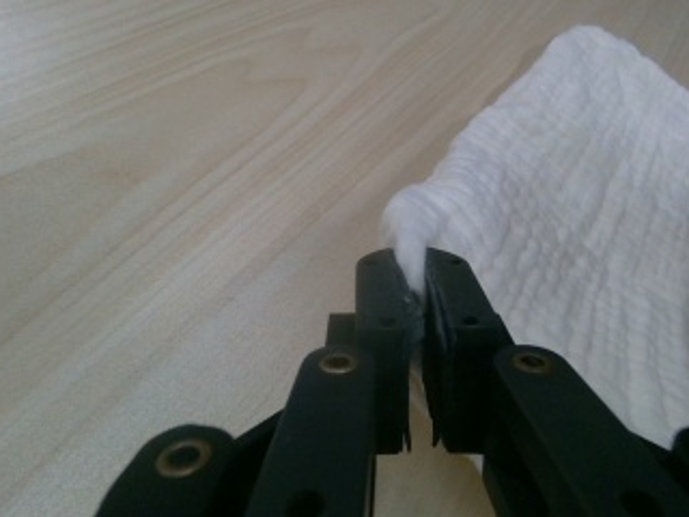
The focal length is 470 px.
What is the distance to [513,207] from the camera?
0.172 m

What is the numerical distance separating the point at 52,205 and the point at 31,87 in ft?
0.158

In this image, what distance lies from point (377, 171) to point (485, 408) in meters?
0.119

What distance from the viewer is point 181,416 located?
117 mm

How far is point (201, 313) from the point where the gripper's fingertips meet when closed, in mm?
58

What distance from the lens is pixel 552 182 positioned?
0.188 meters

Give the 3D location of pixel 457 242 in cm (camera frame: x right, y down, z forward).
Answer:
(3.6, -0.5, 14.6)

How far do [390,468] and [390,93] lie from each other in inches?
6.01

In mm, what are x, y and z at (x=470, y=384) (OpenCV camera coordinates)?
(21, 21, 76)

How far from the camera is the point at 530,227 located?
0.562 ft

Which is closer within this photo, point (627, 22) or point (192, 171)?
point (192, 171)

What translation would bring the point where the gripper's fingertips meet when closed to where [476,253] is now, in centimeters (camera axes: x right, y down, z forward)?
(2.9, -0.9, 3.7)

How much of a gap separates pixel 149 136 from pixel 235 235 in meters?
0.047

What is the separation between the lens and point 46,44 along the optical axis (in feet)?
0.546

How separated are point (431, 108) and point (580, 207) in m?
0.077

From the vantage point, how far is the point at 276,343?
0.438 feet

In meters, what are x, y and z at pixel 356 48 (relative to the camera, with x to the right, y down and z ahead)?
(0.006, -0.097, 0.216)

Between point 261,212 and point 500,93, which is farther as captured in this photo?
point 500,93

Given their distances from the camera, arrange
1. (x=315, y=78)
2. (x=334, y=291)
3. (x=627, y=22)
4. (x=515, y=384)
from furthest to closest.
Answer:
1. (x=627, y=22)
2. (x=315, y=78)
3. (x=334, y=291)
4. (x=515, y=384)

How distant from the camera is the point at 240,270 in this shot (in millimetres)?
142

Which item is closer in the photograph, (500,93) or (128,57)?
(128,57)

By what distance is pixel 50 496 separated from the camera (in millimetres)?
103

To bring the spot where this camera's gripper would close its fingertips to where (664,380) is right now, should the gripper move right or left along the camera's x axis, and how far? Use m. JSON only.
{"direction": "right", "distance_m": 0.092}

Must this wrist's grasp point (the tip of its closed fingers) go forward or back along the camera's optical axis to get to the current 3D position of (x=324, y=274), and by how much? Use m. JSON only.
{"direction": "forward", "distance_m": 0.036}

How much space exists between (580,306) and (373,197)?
8.3 centimetres

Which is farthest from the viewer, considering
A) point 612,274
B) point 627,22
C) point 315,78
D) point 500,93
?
point 627,22

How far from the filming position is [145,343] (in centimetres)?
12.4
